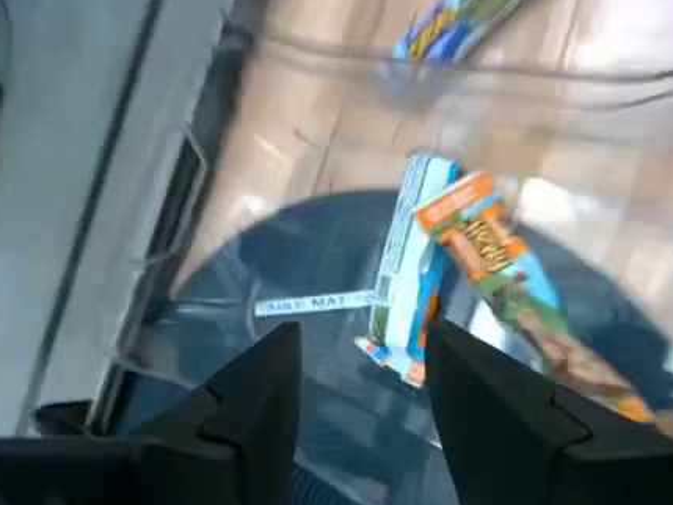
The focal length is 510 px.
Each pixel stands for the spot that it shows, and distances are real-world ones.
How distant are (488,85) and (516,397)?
256mm

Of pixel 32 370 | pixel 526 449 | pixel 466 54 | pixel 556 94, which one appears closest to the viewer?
pixel 526 449

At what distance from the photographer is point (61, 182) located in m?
2.128

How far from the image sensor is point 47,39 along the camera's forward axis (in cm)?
235.6

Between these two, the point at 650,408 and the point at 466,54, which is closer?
the point at 650,408

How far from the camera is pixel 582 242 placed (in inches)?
9.98

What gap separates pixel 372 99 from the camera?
327 millimetres

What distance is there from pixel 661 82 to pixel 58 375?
216.8 centimetres

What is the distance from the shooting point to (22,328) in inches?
82.39

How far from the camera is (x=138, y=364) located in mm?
374

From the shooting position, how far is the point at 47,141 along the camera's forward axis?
2.225 m

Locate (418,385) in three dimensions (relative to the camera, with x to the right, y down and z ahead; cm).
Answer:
(4.3, 7.1, 27.1)

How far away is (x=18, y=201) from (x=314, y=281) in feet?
7.970

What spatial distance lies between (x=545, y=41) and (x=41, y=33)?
276.9 centimetres

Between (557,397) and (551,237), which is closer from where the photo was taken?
(557,397)

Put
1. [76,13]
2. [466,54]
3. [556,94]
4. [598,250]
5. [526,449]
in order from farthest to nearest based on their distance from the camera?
[76,13], [466,54], [556,94], [598,250], [526,449]

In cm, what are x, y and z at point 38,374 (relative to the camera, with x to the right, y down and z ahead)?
(-120.2, 49.0, 199.1)

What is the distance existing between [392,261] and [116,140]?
2.003 metres

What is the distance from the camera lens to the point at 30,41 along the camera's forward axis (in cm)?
242.3

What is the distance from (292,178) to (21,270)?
2268 mm

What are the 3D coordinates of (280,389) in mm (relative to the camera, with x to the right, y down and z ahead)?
(-9, 21, 76)

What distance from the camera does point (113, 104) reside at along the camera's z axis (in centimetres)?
205.0

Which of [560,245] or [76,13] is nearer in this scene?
[560,245]
